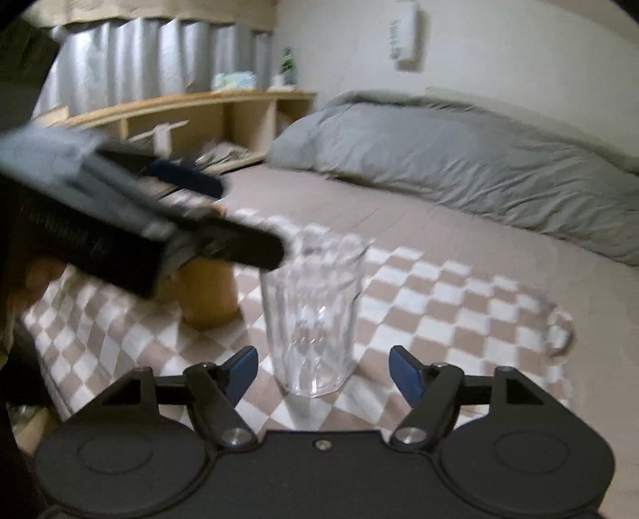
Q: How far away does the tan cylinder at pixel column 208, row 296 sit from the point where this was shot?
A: 27.9cm.
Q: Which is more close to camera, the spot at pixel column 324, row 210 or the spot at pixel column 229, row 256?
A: The spot at pixel column 229, row 256.
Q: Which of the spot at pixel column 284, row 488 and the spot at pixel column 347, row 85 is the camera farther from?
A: The spot at pixel column 347, row 85.
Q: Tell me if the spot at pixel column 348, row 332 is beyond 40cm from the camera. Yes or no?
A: No.
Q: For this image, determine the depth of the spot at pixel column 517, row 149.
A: 83.6cm.
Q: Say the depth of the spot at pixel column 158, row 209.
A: 7.7cm.
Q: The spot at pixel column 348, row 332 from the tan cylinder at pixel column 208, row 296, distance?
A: 15.0cm.
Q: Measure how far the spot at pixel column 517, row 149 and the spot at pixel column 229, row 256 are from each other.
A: 112.1cm.
